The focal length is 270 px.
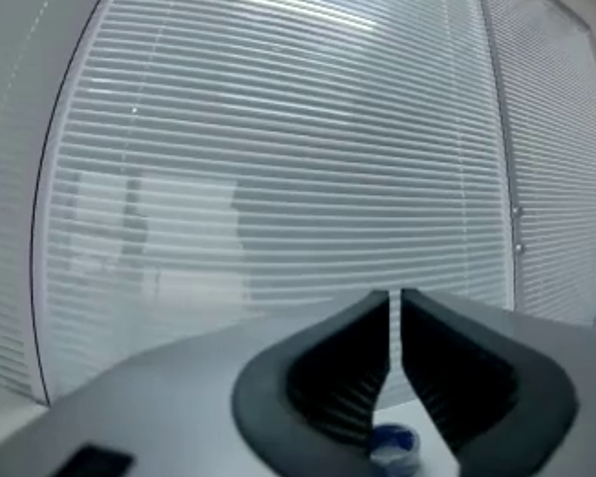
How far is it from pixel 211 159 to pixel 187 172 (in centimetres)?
4.6

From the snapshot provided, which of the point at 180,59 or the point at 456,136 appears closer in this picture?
the point at 180,59

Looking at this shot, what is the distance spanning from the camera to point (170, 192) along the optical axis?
1.583 feet

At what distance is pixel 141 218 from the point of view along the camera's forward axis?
0.477m

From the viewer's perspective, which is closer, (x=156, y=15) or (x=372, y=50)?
(x=156, y=15)

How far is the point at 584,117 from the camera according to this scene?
0.645 m

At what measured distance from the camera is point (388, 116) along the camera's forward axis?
535mm

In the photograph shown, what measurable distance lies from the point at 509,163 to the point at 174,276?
825 millimetres

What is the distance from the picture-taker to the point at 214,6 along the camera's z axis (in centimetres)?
45.7

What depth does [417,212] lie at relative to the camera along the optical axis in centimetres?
56.2

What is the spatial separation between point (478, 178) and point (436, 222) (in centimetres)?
18.0

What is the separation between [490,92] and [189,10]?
799mm

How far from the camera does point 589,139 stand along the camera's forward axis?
656mm

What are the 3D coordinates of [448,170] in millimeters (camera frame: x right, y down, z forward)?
(351, -150, 569)

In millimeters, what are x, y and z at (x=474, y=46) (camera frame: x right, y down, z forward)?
(492, -553, 556)

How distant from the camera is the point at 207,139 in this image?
0.484 meters

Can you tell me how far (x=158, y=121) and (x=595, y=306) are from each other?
4.814ft

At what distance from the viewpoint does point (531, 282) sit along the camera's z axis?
622 millimetres

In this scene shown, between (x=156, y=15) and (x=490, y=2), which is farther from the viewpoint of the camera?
(x=490, y=2)

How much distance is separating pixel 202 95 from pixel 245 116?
90mm

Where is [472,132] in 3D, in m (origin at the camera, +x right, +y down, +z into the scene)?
(0.442, -0.261, 0.572)
